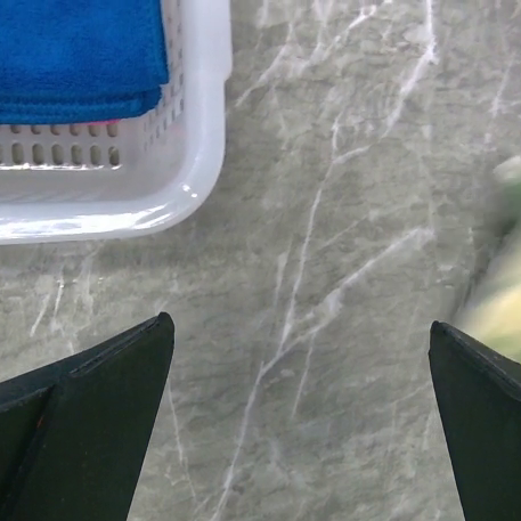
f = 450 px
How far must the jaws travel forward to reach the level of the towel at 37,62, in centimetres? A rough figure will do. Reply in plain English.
Counting only the direction the gripper points, the towel at 37,62 is ahead of the jaw tips by 9 centimetres.

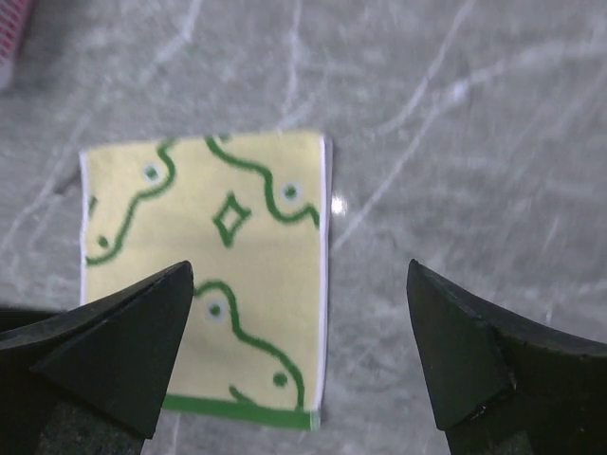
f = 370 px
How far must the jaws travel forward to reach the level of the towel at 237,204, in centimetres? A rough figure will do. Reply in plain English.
Counting only the direction the gripper points, the towel at 237,204 is ahead of the jaw tips by 15 centimetres.

